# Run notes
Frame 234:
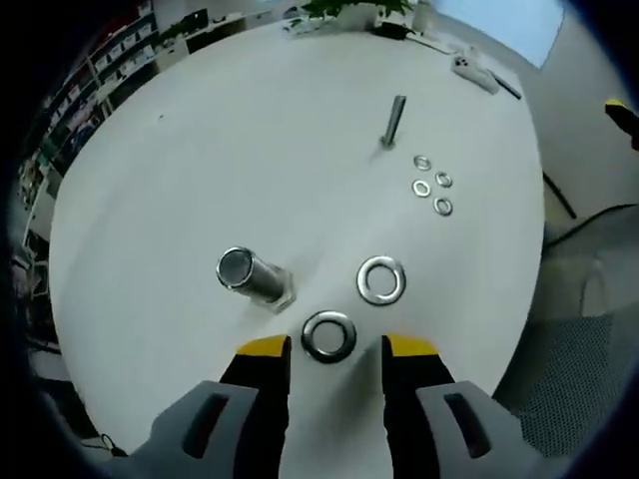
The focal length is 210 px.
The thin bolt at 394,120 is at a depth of 0.162 m.
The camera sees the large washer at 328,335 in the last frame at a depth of 0.130 m.
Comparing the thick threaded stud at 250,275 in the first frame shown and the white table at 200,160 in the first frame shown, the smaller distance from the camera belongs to the thick threaded stud.
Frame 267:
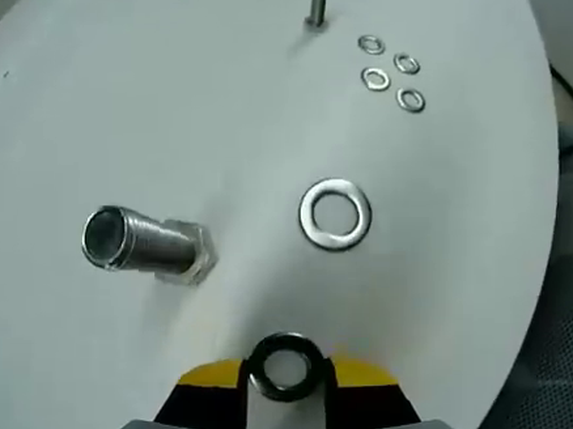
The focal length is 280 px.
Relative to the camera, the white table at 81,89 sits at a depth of 0.157 m.
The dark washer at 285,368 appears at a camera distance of 0.115 m.
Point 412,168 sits 0.138 m from the camera.
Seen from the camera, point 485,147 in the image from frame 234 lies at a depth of 0.213 m.
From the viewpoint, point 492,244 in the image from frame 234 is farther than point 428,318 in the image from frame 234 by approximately 0.023 m.
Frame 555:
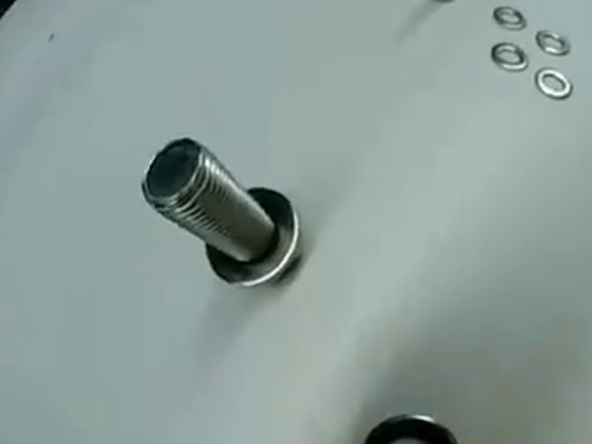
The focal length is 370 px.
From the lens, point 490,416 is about 0.104 m away.
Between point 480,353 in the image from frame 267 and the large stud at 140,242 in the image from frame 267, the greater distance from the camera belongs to point 480,353 in the image from frame 267.
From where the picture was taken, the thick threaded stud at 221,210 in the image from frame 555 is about 0.104 m away.
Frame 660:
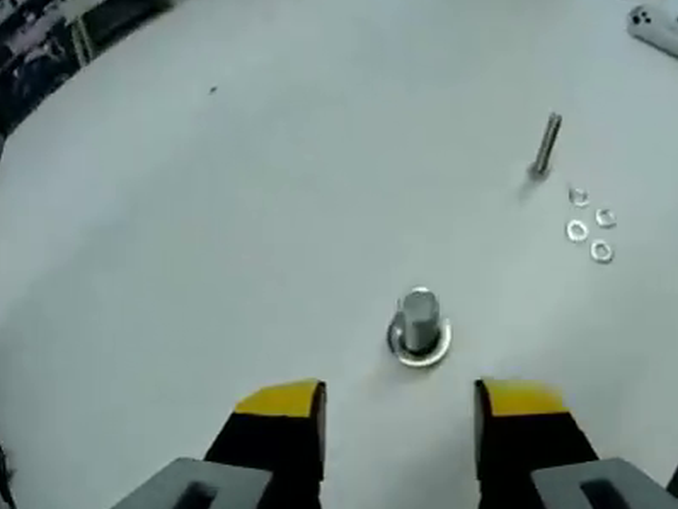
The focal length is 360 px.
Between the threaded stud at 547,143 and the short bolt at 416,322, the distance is 0.173 m.
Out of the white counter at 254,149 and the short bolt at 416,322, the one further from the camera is the white counter.
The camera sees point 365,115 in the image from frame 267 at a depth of 0.145 m.
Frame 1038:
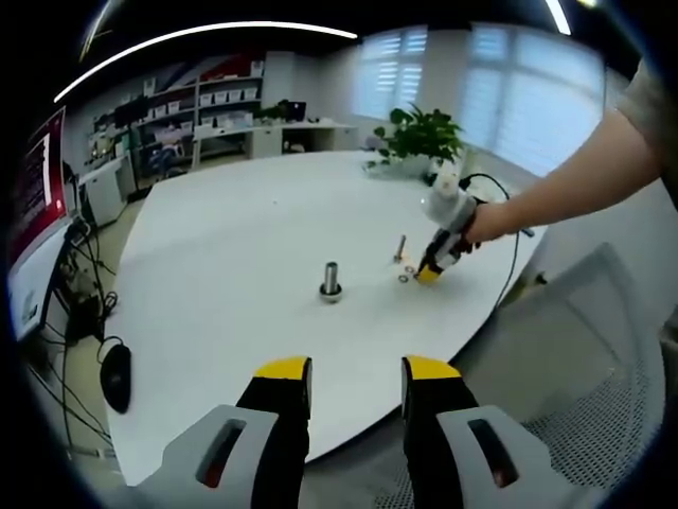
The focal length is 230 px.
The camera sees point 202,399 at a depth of 0.193 m.
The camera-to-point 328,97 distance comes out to 3.968 m.
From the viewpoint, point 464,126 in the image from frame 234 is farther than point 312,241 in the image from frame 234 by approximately 0.072 m.
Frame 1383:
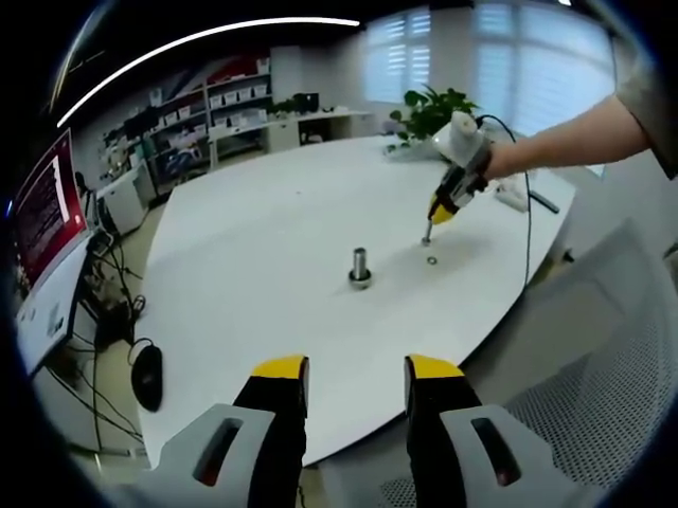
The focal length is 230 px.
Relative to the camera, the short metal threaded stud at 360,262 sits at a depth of 0.332 m.
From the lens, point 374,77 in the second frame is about 0.152 m away.
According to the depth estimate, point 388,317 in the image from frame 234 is 0.136 m from the camera.
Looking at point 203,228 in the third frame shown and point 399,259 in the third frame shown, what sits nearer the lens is point 203,228 in the third frame shown.
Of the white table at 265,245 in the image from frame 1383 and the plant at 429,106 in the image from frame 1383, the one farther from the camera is the plant.
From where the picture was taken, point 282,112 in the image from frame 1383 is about 2.805 m away.
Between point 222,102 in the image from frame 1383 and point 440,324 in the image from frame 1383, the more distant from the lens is point 222,102 in the image from frame 1383.
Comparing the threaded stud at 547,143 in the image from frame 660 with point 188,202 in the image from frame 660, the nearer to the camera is the threaded stud at 547,143 in the image from frame 660.
